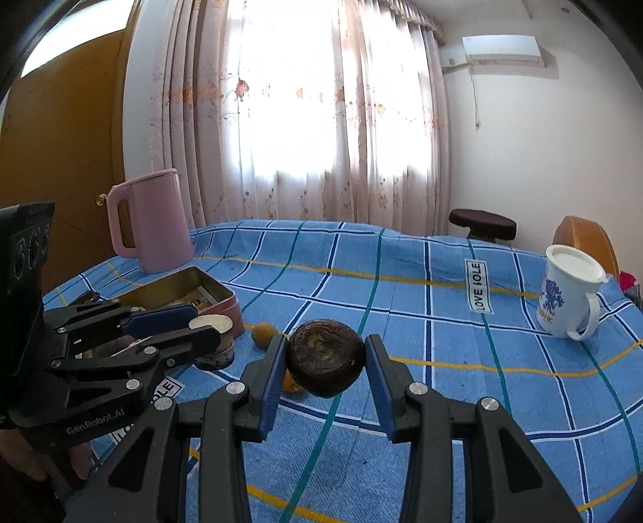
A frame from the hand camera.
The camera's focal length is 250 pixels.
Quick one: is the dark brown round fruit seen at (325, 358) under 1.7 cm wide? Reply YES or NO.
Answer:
NO
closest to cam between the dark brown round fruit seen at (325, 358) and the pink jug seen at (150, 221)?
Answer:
the dark brown round fruit
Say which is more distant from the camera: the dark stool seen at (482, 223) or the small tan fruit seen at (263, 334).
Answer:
the dark stool
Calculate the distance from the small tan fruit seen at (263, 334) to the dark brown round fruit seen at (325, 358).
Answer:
~14.2 cm
